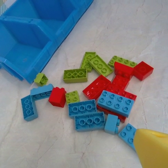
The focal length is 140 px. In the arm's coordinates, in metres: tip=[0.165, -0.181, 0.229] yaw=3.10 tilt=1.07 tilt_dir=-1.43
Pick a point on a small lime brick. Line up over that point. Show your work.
Small lime brick: at (41, 78)
Going straight down, the gripper lands at: (99, 161)
Error right in the picture ~ -0.128 m
Error up in the picture ~ 0.202 m
Picture right, in the arm's axes = (cos(yaw), sin(yaw)) = (cos(3.10), sin(3.10)) = (-0.999, 0.042)
Picture up, in the arm's axes = (-sin(yaw), cos(yaw)) = (-0.042, -0.999)
Move = error right * picture right + error up * picture up = -0.128 * (-0.999, 0.042) + 0.202 * (-0.042, -0.999) = (0.119, -0.207) m
Goal = tip + move = (0.165, -0.181) + (0.119, -0.207) = (0.284, -0.388) m
Distance to move = sqrt(0.119**2 + (-0.207)**2) = 0.239 m
Lined up already (within 0.02 m)? 0.239 >= 0.02, so no
